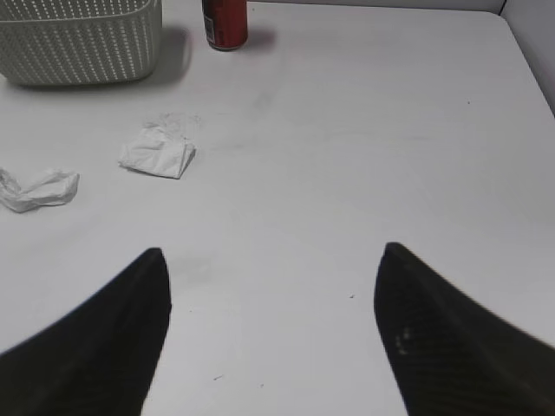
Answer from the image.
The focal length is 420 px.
Grasp planning: width of the white tissue wad near 159,153? 62 millimeters
From this vantage point, how far off is the white tissue wad near 159,153? 424 millimeters
